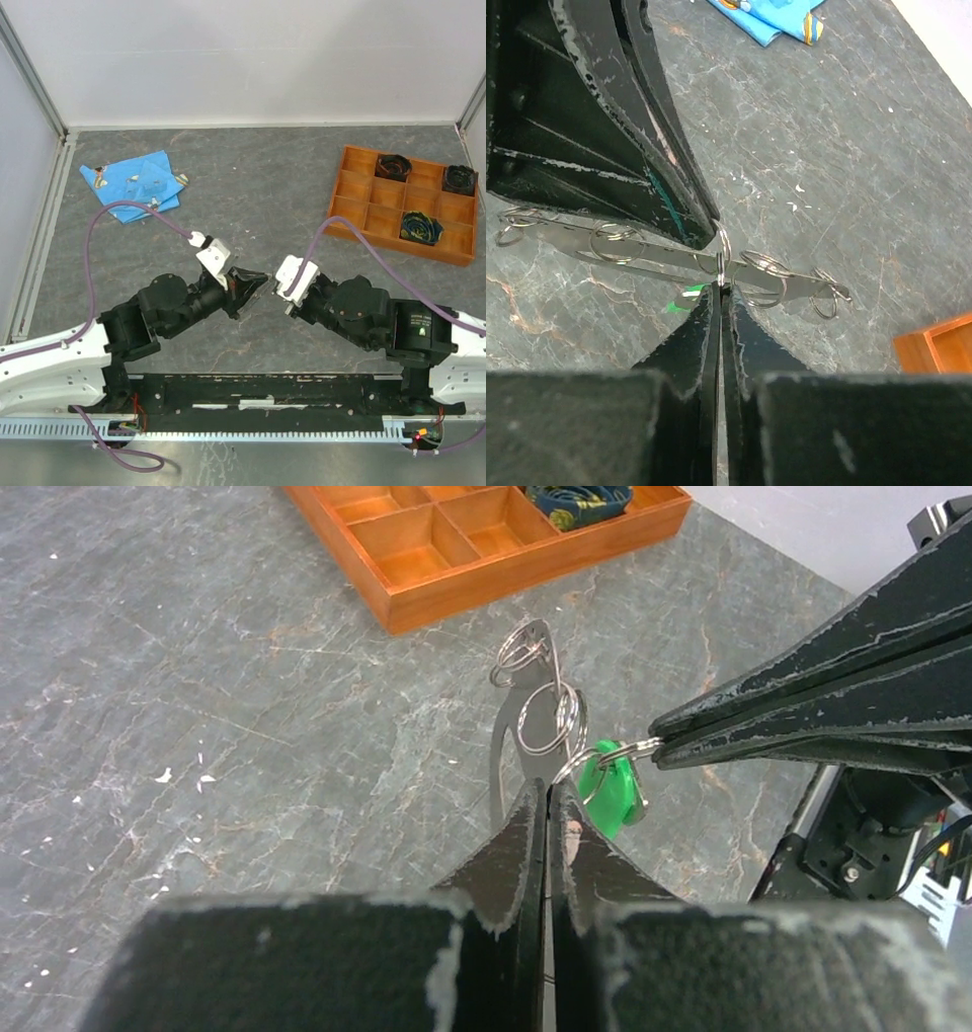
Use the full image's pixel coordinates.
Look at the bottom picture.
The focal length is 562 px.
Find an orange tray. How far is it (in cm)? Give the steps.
Pixel: (426, 534)
Edge pixels: (310, 523), (682, 523)
Span in pixels = 682 - 310 = 372 px
Physical span ≈ 37.0 cm
Depth = focal length * physical span / span in pixels = 562 * 37.0 / 372 = 55.9 cm
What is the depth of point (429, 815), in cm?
37.8
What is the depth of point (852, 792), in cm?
44.1
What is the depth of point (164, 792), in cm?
35.1
